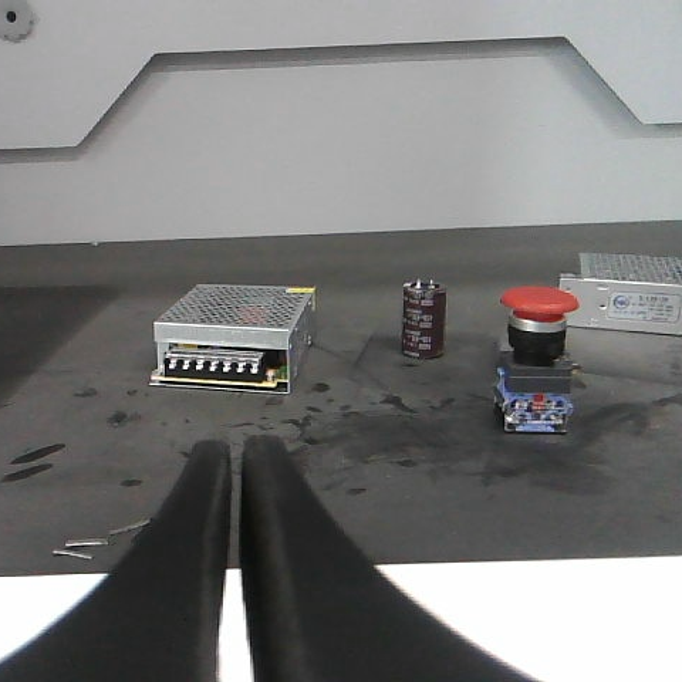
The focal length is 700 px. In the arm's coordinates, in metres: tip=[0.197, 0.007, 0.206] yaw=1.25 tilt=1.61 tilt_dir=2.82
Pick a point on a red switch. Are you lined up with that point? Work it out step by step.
Red switch: pixel (537, 360)
Going straight down, the gripper lands: below the picture
Offset right in the picture ~ 0.167 m
Offset up in the picture ~ 0.248 m
Picture right, in the arm's axes = (cos(yaw), sin(yaw)) = (cos(1.25), sin(1.25)) = (0.315, 0.949)
Picture up, in the arm's axes = (-sin(yaw), cos(yaw)) = (-0.949, 0.315)
Move = offset right * picture right + offset up * picture up = 0.167 * (0.315, 0.949) + 0.248 * (-0.949, 0.315) = (-0.183, 0.237) m
Target = tip + move = (0.197, 0.007) + (-0.183, 0.237) = (0.014, 0.244) m
Distance to move = sqrt((-0.183)**2 + 0.237**2) = 0.299 m
Lined up (within 0.02 m)? 0.299 >= 0.02, so no
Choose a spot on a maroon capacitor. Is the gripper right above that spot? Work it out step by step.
Maroon capacitor: pixel (424, 317)
Going straight down, the gripper lands: below the picture
Offset right in the picture ~ 0.138 m
Offset up in the picture ~ 0.365 m
Picture right, in the arm's axes = (cos(yaw), sin(yaw)) = (cos(1.25), sin(1.25)) = (0.315, 0.949)
Picture up, in the arm's axes = (-sin(yaw), cos(yaw)) = (-0.949, 0.315)
Move = offset right * picture right + offset up * picture up = 0.138 * (0.315, 0.949) + 0.365 * (-0.949, 0.315) = (-0.303, 0.246) m
Target = tip + move = (0.197, 0.007) + (-0.303, 0.246) = (-0.106, 0.253) m
Distance to move = sqrt((-0.303)**2 + 0.246**2) = 0.390 m
Lined up (within 0.02 m)? 0.390 >= 0.02, so no
